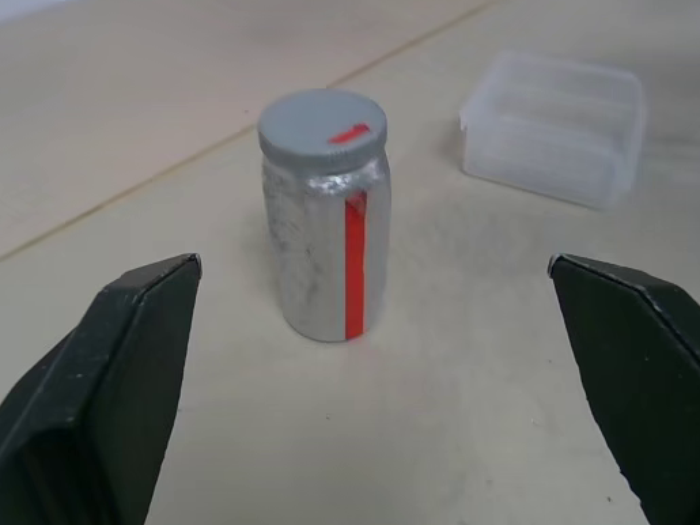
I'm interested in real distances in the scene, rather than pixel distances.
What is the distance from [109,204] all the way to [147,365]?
0.300m

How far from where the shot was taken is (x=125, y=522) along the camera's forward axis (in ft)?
0.220

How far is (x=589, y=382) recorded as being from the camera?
92mm

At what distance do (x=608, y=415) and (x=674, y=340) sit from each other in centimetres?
2.0

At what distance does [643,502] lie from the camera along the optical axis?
7.8cm

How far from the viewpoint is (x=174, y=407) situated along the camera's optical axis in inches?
3.35

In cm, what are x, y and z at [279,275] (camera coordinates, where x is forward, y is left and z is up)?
(24.5, 3.2, -0.6)

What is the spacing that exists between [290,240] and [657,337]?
165mm

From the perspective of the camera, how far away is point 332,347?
0.261m

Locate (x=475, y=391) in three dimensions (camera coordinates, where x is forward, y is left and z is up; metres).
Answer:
(0.244, -0.056, -0.057)

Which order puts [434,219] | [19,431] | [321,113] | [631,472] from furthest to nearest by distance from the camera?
[434,219], [321,113], [631,472], [19,431]

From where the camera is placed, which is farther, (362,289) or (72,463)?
(362,289)

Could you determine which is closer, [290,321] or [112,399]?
[112,399]

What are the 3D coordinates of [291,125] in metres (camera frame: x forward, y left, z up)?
(0.202, 0.022, 0.052)

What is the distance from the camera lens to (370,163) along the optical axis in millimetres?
207

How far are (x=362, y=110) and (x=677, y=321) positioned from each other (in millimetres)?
159

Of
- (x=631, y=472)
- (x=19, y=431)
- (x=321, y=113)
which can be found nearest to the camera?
(x=19, y=431)

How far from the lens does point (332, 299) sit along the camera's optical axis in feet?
0.787

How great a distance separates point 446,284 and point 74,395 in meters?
0.244

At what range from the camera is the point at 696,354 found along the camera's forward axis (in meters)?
0.069

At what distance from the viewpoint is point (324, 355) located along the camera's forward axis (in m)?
0.258

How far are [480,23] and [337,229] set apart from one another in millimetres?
404

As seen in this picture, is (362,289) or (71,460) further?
(362,289)
